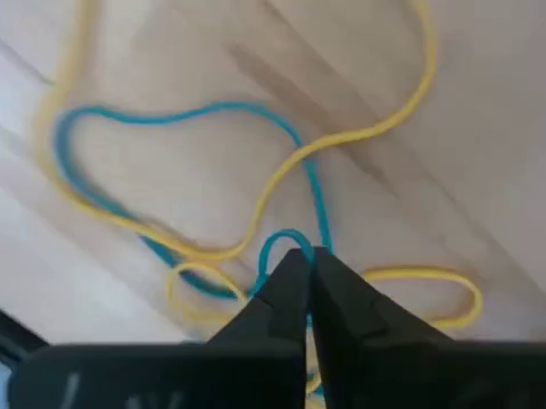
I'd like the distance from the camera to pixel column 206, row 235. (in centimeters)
14.0 cm
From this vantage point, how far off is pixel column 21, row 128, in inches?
5.3 in
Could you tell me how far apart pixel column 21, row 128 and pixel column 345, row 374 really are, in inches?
5.4 in
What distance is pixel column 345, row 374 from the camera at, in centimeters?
7.2 cm
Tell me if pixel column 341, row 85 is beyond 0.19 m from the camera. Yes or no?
No
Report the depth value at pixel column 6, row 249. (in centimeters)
16.3 cm
